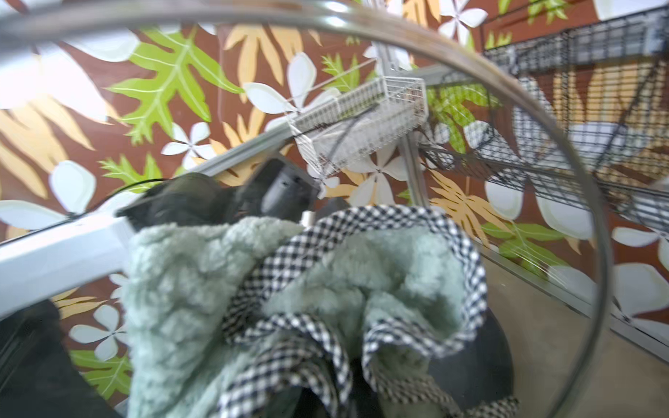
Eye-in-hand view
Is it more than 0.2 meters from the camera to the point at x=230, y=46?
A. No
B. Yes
B.

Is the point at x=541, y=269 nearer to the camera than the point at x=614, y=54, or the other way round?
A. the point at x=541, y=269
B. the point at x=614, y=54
B.

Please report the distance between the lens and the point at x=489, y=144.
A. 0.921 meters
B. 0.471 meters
B.

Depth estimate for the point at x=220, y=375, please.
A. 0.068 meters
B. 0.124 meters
A.

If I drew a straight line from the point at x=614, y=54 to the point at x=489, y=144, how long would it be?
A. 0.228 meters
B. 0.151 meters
A.

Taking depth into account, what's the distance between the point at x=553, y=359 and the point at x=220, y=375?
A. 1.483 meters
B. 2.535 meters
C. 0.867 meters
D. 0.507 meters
D.

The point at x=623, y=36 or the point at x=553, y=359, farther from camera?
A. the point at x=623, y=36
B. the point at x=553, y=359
B.

